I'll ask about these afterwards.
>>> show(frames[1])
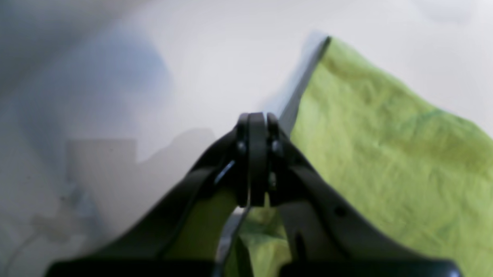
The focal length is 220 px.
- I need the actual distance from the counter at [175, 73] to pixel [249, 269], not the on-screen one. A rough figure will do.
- 17 cm
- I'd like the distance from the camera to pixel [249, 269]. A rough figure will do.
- 18 cm
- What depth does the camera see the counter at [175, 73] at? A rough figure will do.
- 18 cm
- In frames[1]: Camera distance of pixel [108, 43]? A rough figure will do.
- 18 cm
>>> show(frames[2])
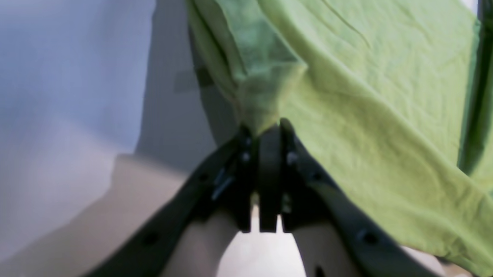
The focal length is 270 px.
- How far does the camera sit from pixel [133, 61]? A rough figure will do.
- 17 cm
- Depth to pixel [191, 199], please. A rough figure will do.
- 8 cm
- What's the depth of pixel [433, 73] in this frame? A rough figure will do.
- 30 cm
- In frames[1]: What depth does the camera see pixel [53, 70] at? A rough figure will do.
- 18 cm
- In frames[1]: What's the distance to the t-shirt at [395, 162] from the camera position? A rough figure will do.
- 19 cm
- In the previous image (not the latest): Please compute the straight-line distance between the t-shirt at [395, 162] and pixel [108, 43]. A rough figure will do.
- 26 cm
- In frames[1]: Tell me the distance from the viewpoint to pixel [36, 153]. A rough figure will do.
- 18 cm
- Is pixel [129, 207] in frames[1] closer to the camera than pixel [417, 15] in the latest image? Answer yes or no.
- yes
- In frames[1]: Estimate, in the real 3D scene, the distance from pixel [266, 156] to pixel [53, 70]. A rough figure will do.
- 19 cm
